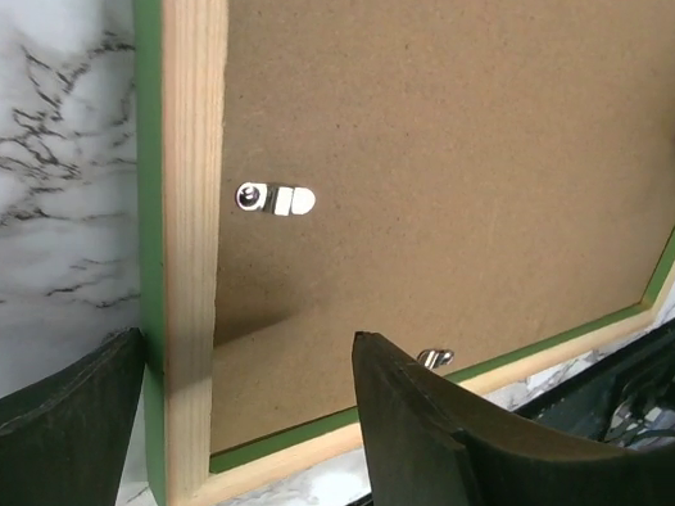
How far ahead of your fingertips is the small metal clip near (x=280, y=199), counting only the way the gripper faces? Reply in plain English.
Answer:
In the pointing direction, the distance still to close between the jaws and the small metal clip near (x=280, y=199) is 3.3 centimetres.
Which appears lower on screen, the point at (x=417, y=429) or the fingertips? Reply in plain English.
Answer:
In the 2D image, the point at (x=417, y=429) appears lower than the fingertips.
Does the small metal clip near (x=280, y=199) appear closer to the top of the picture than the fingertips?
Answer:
Yes.
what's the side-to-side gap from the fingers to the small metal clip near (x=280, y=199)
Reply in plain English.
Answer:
Compared with the fingertips, the small metal clip near (x=280, y=199) sits off to the side by 0.8 centimetres right.
